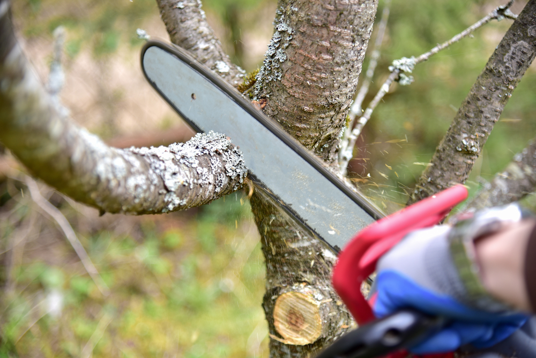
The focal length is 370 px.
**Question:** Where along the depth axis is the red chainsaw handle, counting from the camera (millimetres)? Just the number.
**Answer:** 363

